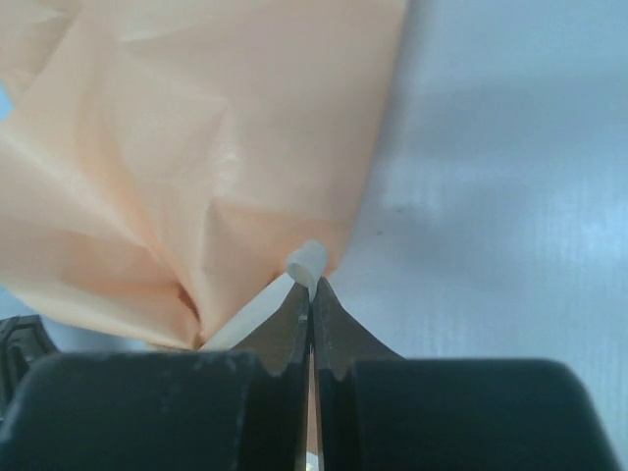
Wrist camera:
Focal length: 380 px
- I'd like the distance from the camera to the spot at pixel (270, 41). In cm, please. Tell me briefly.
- Roughly 18.3 cm from the viewpoint.
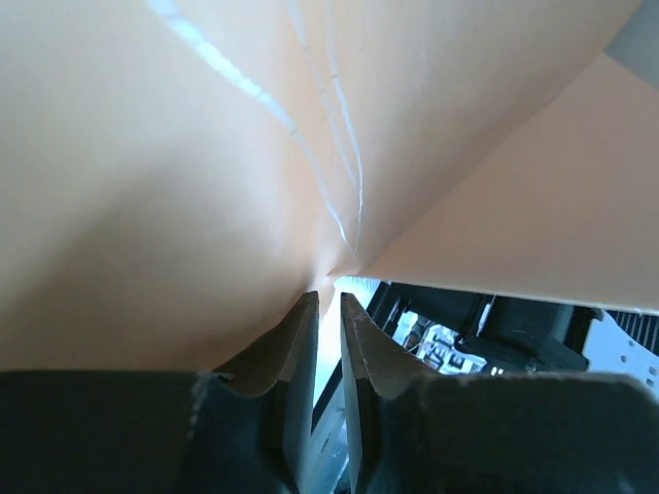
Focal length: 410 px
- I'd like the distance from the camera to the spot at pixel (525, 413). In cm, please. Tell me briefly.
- Roughly 3.1 cm from the viewpoint.
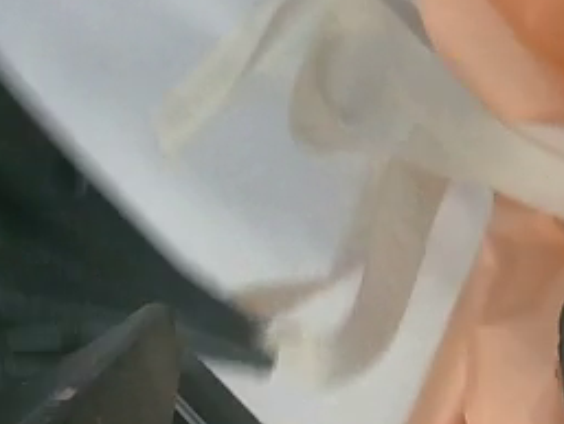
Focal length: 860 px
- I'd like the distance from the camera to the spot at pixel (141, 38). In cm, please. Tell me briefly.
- Roughly 44.7 cm from the viewpoint.
